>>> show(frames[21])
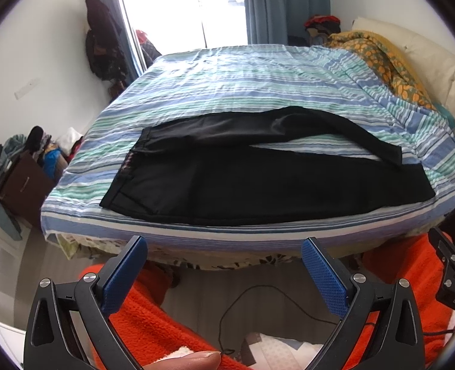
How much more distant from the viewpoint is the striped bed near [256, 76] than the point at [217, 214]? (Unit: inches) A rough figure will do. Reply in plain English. Depth difference is 19 in.
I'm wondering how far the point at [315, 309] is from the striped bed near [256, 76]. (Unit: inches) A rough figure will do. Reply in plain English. ~44 in
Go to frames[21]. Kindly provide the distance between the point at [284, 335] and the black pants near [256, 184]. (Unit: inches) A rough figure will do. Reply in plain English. Close to 24 in.
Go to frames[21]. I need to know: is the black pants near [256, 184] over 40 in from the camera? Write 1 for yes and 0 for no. 0
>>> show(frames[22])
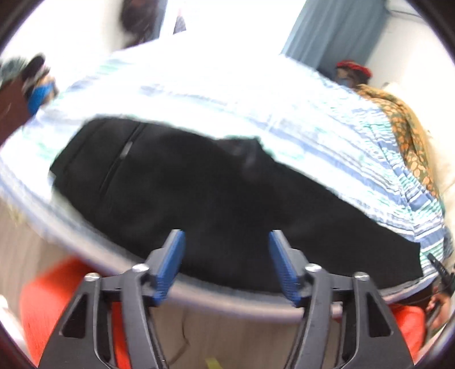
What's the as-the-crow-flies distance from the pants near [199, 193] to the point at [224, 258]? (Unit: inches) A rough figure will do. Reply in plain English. I get 4 in.
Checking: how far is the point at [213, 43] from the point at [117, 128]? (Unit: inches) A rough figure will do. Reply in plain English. Approximately 41 in.
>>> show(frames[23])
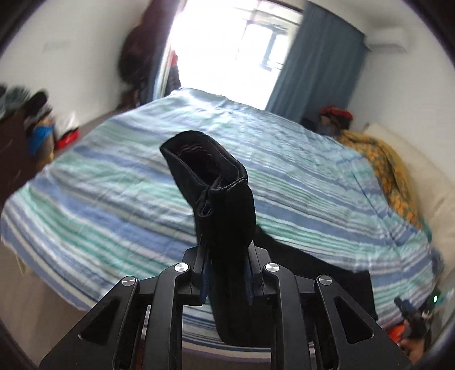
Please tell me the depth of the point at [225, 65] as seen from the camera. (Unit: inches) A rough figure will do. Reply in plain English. Estimated at 87 in.
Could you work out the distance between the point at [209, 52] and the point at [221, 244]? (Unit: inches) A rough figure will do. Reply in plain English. My estimate is 118 in.
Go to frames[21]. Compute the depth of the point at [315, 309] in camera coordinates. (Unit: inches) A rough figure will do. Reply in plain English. The point at [315, 309] sits about 22 in away.
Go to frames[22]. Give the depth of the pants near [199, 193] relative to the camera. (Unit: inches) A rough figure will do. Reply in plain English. Depth: 9 in.
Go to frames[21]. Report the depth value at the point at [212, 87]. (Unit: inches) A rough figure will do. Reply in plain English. It's 30 in away.
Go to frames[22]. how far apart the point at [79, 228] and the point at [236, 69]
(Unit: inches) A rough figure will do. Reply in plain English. They're about 30 in apart.
